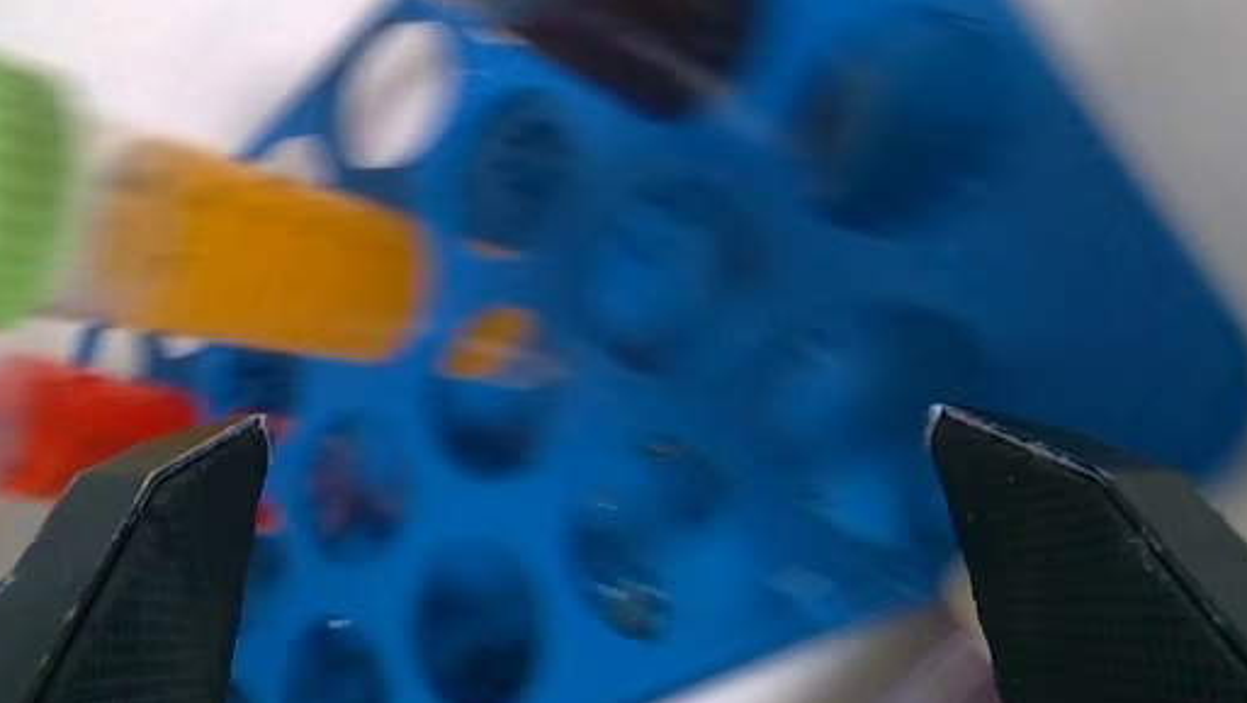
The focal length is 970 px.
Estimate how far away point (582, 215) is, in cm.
14.9
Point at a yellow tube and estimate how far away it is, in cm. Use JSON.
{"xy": [219, 251], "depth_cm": 13.1}
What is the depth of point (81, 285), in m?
0.120
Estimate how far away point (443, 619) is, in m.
0.163
